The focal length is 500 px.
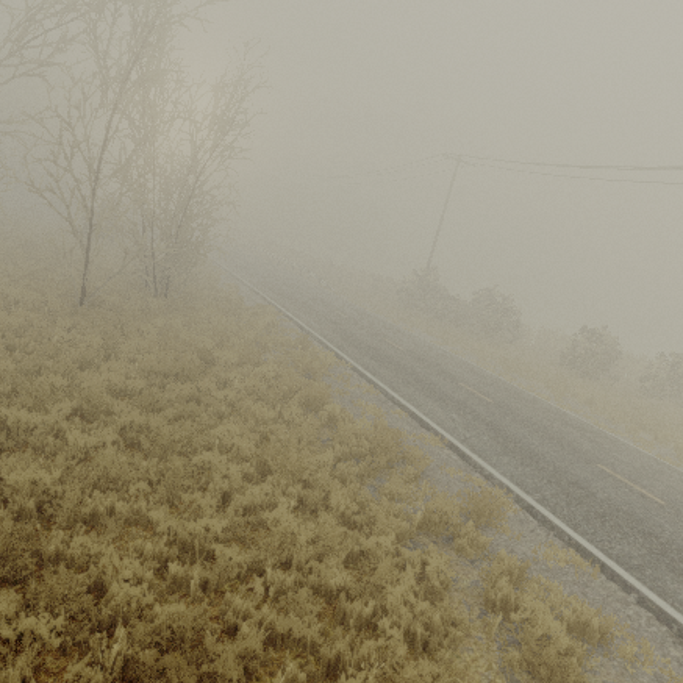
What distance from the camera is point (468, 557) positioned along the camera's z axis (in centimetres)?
841

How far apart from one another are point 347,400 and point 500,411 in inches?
201

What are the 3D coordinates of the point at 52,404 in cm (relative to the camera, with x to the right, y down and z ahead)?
(-560, 118, 968)

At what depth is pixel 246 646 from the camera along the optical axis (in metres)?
5.52

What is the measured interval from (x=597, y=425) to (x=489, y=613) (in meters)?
12.7

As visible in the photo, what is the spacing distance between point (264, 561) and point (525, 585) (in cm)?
401

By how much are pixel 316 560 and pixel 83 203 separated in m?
14.3

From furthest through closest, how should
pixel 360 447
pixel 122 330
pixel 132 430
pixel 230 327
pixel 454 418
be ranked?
1. pixel 230 327
2. pixel 122 330
3. pixel 454 418
4. pixel 360 447
5. pixel 132 430

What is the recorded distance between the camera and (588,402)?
21449mm

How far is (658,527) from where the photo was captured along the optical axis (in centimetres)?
1061

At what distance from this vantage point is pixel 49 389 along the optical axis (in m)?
9.58

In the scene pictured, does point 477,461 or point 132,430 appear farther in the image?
point 477,461

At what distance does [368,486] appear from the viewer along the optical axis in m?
9.98

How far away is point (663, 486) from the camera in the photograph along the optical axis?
12993 millimetres

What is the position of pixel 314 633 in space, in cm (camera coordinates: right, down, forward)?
(-32, 339, 617)

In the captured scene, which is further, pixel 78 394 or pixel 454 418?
pixel 454 418

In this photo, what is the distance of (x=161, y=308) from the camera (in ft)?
61.1

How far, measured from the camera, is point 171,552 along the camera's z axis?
263 inches

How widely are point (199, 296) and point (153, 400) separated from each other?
13425 millimetres

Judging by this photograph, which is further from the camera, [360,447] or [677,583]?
[360,447]

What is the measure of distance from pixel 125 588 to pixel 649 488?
12.0 meters

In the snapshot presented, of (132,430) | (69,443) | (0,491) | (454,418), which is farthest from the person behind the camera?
(454,418)
